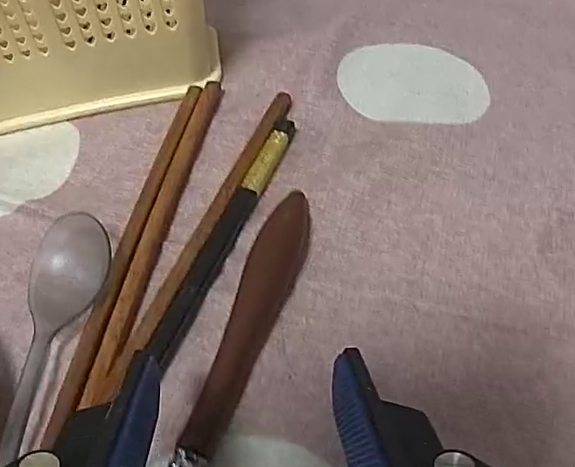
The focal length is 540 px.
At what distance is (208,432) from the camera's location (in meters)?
0.138

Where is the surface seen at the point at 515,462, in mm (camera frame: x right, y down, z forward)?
(64, 63, 131)

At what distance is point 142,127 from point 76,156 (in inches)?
1.23

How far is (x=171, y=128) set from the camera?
0.214 m

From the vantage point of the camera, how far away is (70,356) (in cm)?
15.7

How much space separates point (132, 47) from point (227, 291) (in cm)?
11.7

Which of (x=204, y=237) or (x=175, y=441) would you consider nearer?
(x=175, y=441)

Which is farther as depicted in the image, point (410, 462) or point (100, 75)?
point (100, 75)

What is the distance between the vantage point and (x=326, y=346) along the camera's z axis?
157 millimetres

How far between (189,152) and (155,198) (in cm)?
2.5

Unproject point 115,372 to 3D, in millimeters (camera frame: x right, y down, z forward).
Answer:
(-49, 40, 145)

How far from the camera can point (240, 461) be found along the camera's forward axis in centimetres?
13.6

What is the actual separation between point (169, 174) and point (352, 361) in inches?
4.55

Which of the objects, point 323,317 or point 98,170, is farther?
point 98,170

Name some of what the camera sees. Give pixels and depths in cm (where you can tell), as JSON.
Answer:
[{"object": "clear plastic spoon", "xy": [69, 267]}, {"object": "wooden-handled spoon", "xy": [252, 302], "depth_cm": 16.0}]

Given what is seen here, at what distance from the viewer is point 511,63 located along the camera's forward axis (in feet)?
0.797

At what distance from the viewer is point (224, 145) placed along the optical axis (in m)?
0.214

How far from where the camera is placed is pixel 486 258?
6.82 inches
